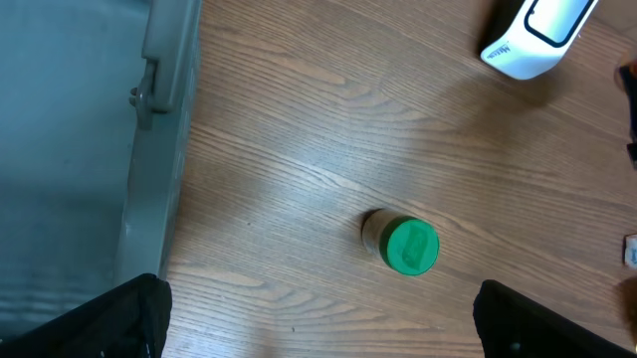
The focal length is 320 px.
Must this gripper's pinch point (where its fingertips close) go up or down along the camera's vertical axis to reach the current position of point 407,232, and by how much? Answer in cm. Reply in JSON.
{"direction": "down", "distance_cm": 2.5}

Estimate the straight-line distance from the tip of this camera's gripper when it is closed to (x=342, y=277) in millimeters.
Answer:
358

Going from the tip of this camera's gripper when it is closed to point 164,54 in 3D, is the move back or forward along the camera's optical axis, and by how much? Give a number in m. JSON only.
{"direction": "forward", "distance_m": 0.024}

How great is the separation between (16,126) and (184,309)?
10.78 inches

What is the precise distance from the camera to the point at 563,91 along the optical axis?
0.501 metres

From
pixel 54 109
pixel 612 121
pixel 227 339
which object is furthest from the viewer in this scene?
pixel 612 121

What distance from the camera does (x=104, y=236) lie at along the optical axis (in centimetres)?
36.3

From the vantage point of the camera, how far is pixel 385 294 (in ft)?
1.486

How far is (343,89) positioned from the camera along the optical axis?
0.425 metres

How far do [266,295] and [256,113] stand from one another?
0.764 feet

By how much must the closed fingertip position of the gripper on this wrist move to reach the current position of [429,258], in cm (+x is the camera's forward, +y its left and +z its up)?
(27.5, -12.6, -5.6)

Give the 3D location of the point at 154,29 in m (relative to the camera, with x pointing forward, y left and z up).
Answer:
(0.116, 0.060, 0.055)

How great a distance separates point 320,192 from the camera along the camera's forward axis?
0.425 meters

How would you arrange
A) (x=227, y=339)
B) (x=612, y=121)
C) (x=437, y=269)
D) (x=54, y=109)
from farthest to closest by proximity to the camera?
1. (x=612, y=121)
2. (x=437, y=269)
3. (x=227, y=339)
4. (x=54, y=109)

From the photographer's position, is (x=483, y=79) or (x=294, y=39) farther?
(x=483, y=79)

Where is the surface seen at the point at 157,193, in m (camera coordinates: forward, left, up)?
(0.130, 0.066, -0.005)

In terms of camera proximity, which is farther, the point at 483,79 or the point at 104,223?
the point at 483,79

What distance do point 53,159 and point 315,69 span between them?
1.042 feet

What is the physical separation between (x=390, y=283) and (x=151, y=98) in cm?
41.0

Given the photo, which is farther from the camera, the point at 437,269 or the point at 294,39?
the point at 437,269

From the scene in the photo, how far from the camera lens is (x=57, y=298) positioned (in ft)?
1.169

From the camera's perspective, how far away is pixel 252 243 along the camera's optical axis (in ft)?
1.344

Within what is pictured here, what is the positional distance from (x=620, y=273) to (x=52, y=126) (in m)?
0.855

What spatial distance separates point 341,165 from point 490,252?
0.880 ft

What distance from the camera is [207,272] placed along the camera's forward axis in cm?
40.0

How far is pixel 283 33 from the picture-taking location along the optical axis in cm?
40.5

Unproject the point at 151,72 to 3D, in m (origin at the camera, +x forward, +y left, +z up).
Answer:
(0.120, 0.063, 0.040)
